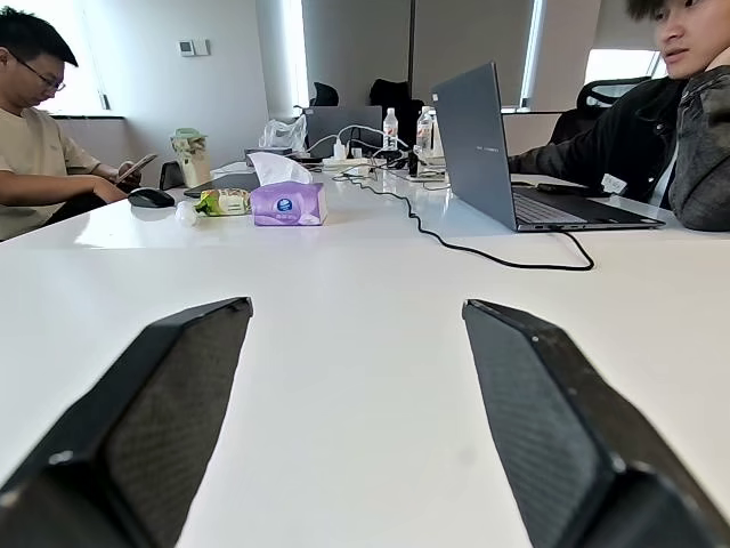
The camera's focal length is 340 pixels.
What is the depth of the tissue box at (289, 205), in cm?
55.3
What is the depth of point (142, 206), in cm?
75.4
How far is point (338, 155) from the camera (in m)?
1.354
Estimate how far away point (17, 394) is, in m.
0.230
